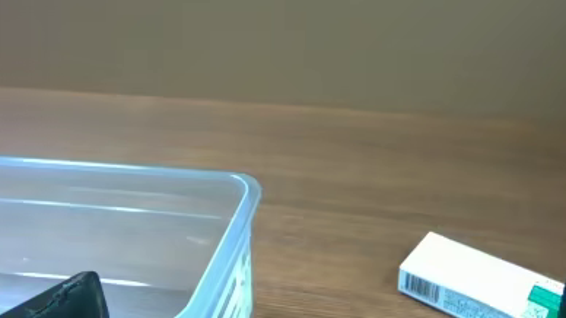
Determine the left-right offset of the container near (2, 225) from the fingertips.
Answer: Left: 24.4 centimeters.
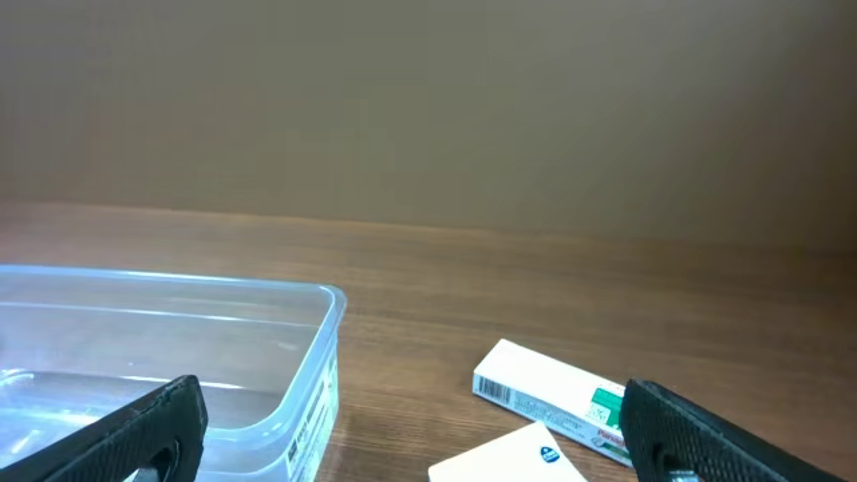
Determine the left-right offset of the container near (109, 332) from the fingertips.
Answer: Left: 24.4 centimeters.
